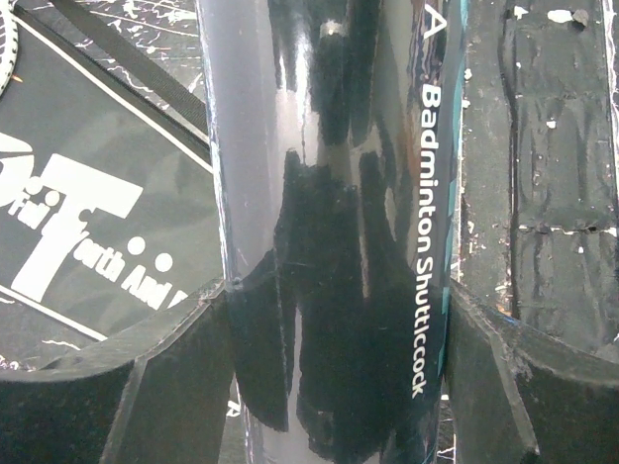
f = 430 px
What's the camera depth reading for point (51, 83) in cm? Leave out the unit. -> 37.3
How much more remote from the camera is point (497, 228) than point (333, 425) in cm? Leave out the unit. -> 16.9
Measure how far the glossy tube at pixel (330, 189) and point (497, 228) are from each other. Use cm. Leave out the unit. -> 22.1
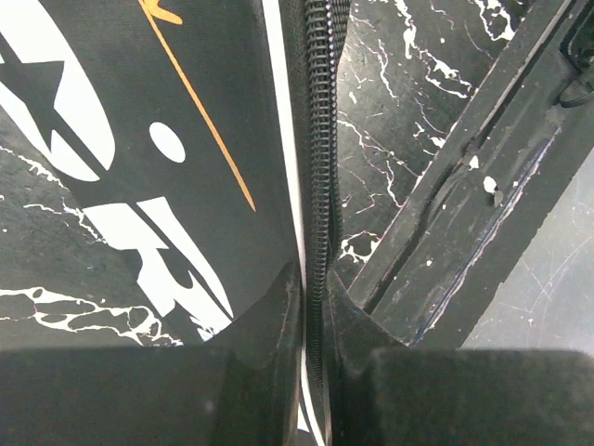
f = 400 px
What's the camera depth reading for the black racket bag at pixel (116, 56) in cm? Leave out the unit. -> 23.4
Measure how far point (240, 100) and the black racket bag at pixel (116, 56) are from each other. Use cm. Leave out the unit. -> 7.4
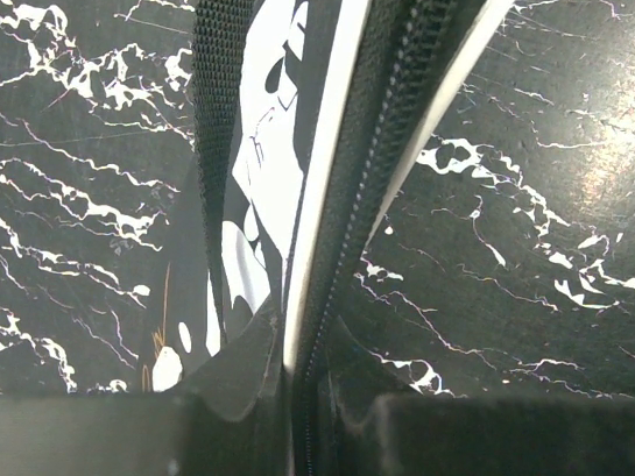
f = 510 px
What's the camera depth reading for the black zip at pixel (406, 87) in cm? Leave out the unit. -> 6.9
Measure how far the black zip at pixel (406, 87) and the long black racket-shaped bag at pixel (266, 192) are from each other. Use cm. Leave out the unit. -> 6.1
